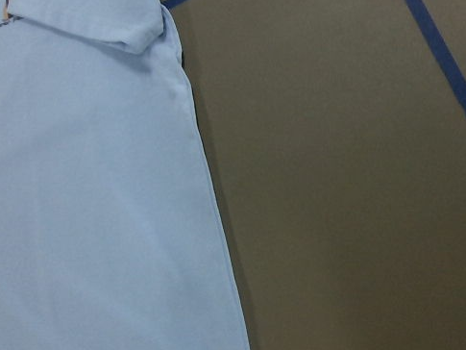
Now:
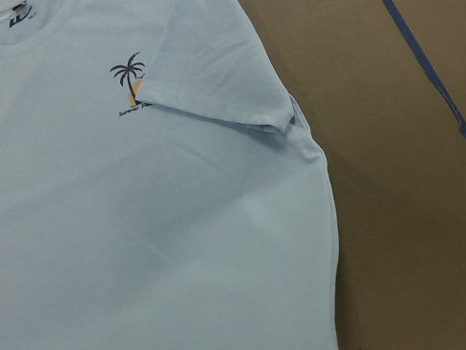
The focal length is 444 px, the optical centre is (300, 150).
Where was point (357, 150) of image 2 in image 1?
[349, 244]
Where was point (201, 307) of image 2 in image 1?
out of view
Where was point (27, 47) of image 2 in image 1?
out of view
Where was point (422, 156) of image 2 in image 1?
[455, 263]
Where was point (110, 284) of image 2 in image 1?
out of view
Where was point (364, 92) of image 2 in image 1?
[365, 146]
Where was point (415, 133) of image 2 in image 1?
[445, 221]
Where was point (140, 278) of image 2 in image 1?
out of view
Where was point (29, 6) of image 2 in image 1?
out of view
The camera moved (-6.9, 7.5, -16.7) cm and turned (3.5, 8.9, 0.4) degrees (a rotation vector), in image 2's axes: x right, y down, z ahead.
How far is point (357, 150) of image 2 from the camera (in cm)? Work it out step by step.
In image 1: (349, 244)
Lens distortion: small
With the camera's turn undone = (349, 244) rotated by (-3.5, -8.9, -0.4) degrees = (281, 272)
Parallax in y = 272 - 150 = 122 px
Pixels from centre = 272 - 150 = 122 px
Depth = (focal length * move down - pixels from centre * move ahead) / parallax = (444 * 7.5 - 122 * (-16.7)) / 122 = (3330 - (-2037.4)) / 122 = 5367.4 / 122 = 44.0 cm
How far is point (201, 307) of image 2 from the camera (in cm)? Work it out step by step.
In image 1: out of view, so can't triangulate
Estimated depth ~ 41.1 cm
